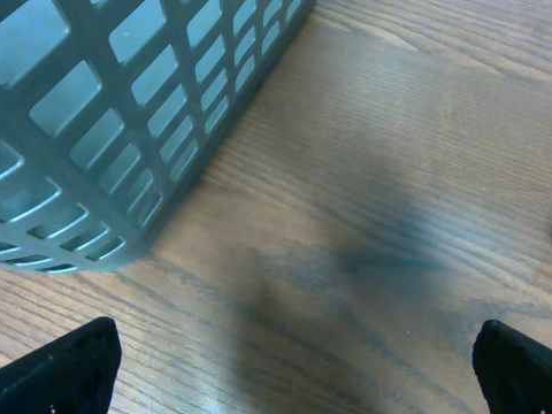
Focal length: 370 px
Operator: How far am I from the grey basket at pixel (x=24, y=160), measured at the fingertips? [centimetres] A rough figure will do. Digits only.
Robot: 9
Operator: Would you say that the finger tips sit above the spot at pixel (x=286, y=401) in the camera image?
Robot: yes
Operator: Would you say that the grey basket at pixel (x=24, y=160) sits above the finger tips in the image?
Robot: yes
